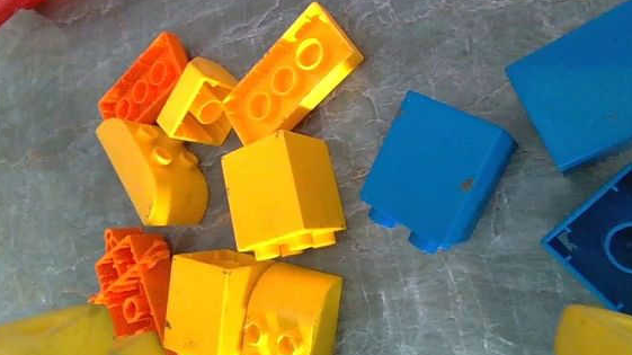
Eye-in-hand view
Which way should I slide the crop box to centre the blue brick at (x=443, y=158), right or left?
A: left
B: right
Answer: B: right
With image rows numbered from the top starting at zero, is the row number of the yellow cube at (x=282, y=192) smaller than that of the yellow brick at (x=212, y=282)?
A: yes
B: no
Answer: A: yes
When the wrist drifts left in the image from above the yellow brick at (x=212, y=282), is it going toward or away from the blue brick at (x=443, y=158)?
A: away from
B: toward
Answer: A: away from
